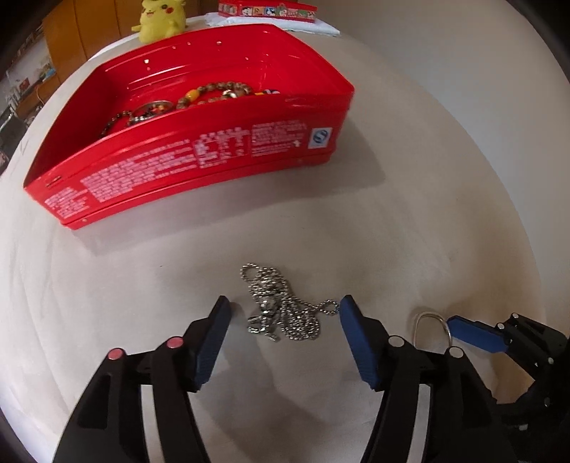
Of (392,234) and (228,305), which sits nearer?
(228,305)

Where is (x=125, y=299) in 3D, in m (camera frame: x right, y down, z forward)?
(-0.105, 0.037, 0.112)

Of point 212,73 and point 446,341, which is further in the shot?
point 212,73

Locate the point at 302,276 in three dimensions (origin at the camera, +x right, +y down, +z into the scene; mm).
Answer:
(10, 21, 132)

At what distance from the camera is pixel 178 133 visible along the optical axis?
3.88 inches

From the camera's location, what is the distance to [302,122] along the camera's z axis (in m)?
0.122

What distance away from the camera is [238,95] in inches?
6.97

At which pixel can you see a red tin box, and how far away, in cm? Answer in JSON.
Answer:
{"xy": [185, 120], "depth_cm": 9.3}

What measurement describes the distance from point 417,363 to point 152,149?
162 millimetres

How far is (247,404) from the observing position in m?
0.099

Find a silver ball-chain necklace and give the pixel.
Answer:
(280, 308)

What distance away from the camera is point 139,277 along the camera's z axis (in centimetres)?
11.9

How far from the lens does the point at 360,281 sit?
13.5cm

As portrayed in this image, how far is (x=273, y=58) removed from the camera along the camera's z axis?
0.217 m

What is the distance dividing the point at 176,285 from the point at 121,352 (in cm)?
6.2

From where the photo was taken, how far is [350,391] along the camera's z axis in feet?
0.351

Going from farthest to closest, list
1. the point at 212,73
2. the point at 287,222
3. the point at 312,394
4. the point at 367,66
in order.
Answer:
1. the point at 367,66
2. the point at 212,73
3. the point at 287,222
4. the point at 312,394

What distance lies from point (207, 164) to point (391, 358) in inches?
5.68

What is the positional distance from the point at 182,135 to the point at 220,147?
2.7 centimetres
